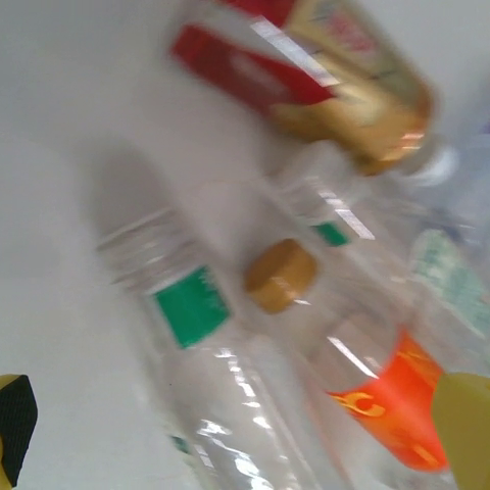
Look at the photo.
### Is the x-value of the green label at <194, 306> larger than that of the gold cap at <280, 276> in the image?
no

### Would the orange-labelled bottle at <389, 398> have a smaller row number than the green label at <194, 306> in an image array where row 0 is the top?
no

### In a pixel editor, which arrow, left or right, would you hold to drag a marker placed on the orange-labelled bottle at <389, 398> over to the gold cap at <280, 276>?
left

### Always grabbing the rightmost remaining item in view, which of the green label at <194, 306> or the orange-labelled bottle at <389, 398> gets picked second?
the green label

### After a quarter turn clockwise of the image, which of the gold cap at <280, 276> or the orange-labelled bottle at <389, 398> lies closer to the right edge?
the gold cap

